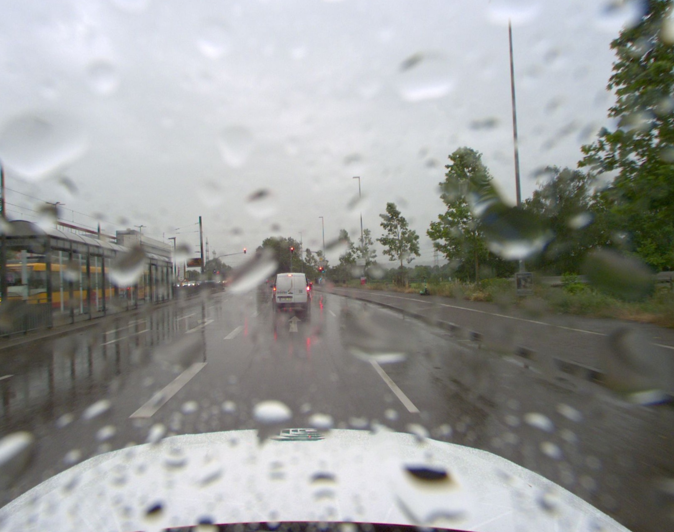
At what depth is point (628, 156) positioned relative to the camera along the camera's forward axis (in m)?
11.3

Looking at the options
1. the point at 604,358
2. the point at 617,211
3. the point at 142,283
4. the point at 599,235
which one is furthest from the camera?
the point at 599,235

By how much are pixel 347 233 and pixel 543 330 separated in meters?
52.2

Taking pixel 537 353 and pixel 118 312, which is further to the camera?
pixel 118 312

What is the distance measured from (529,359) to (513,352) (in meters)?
0.74

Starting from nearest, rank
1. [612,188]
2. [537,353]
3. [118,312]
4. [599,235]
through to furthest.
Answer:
[537,353] < [612,188] < [118,312] < [599,235]

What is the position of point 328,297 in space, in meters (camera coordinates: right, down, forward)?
(-1.87, 5.11, 66.77)

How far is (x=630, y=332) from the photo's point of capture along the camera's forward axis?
30.4 feet

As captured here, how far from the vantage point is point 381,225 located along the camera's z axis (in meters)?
36.2

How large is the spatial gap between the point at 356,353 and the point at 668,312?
749cm

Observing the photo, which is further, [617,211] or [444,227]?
[444,227]

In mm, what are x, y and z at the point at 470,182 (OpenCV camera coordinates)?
(7259, -4623, 24036)

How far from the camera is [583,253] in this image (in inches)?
2244

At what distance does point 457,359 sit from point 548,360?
58.7 inches

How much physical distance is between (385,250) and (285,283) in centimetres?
2048

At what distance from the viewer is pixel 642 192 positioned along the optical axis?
11.2 meters

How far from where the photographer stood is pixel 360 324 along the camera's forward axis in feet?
146

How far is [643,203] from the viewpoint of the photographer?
1198 cm

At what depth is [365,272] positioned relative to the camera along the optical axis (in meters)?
49.5

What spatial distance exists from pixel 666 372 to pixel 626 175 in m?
6.52

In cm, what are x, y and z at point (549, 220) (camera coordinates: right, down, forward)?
(2593, -555, 5457)

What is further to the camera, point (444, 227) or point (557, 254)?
point (557, 254)

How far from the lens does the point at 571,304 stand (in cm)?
1323
